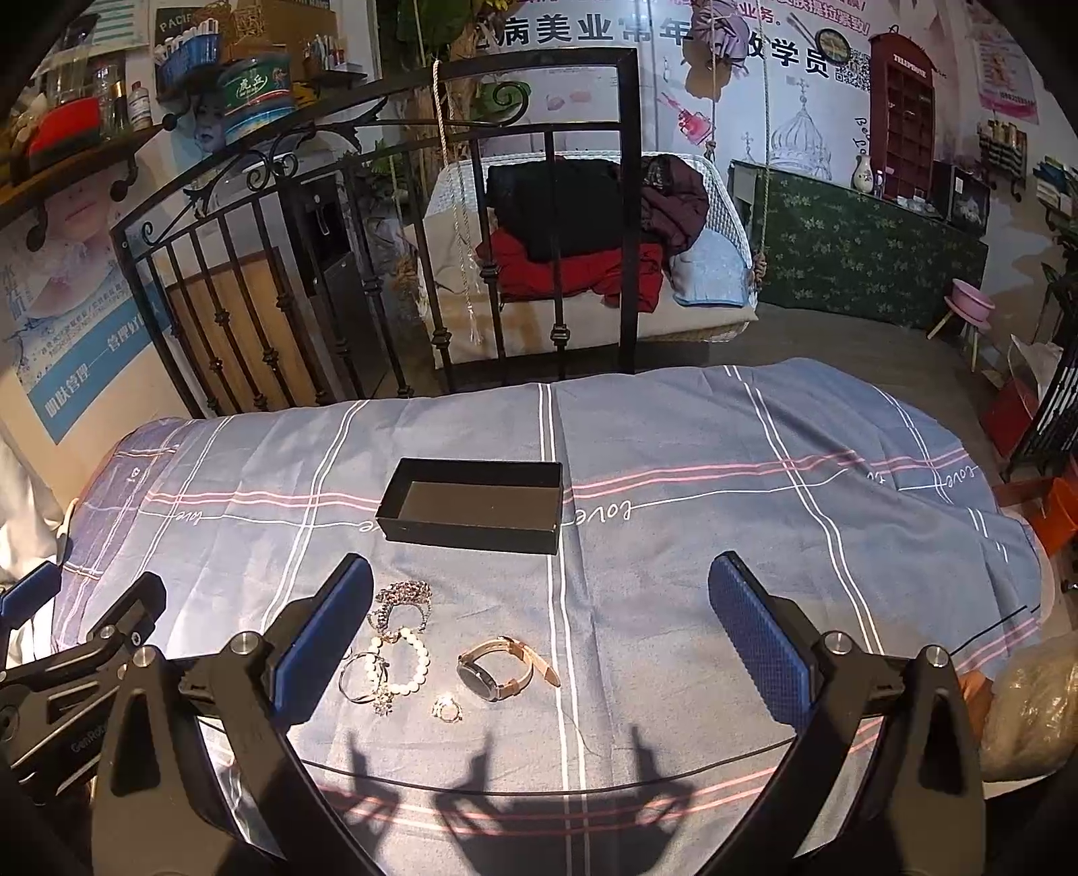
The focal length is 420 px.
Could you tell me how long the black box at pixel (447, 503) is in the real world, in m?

0.209 m

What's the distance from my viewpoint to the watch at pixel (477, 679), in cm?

30.7 cm

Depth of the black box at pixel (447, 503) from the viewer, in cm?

48.1 cm

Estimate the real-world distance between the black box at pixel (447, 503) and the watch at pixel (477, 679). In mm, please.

223 mm

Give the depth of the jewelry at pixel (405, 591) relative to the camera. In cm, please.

39.5 cm

